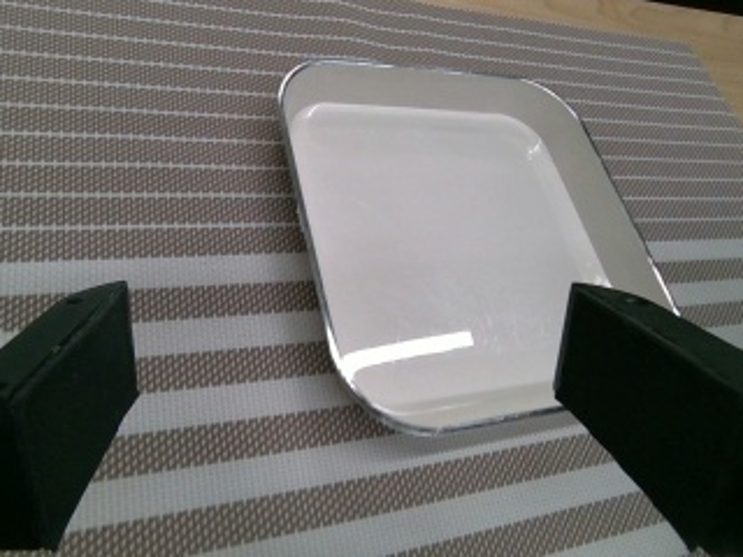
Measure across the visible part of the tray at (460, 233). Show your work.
True size ≈ 15.0 cm
Edges: (445, 73), (522, 415)
Apparent size = √((522 - 445)² + (415 - 73)²) = 351 px
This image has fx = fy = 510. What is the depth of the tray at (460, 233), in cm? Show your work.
Distance = focal length × true size / apparent size = 510 × 15.0 / 351 = 21.8 cm
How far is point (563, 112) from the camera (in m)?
0.24
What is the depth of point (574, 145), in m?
0.24
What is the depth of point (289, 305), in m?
0.17
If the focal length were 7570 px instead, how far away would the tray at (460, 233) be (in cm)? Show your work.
Distance = focal length × true size / apparent size = 7570 × 15.0 / 351 = 323.5 cm
